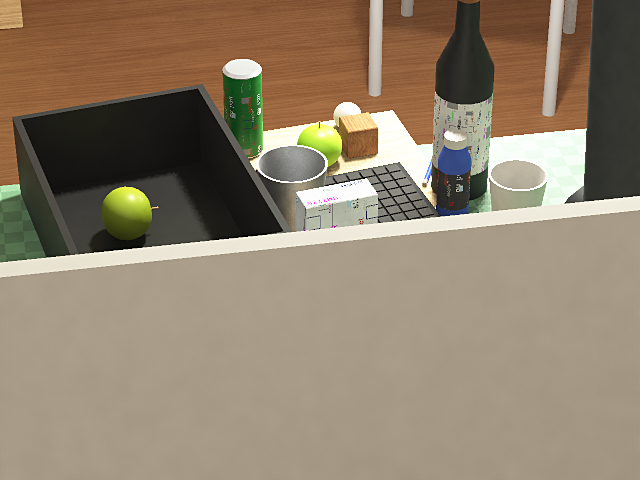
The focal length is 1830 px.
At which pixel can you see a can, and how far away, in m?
(244, 104), 2.478 m

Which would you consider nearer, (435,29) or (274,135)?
(274,135)

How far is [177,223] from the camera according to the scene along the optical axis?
7.864ft

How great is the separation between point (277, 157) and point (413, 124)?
1.541m

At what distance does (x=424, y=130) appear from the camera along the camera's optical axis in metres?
3.853

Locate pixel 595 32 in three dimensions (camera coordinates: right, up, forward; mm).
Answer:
(304, 229, 2013)

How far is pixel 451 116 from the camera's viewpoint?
7.793 feet

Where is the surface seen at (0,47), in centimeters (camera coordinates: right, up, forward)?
(-72.7, 43.8, 415.2)

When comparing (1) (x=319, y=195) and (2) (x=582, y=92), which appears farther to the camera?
(2) (x=582, y=92)

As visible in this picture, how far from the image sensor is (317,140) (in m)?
2.477

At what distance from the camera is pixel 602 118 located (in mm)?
2062

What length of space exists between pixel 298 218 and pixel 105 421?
67.2 centimetres

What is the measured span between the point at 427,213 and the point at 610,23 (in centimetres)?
48.4

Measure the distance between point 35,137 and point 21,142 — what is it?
0.058m

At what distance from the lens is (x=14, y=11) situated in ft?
13.772

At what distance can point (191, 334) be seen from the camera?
1.475 metres

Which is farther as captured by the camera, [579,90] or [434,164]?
[579,90]

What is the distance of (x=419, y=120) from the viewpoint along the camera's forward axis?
3.886 metres
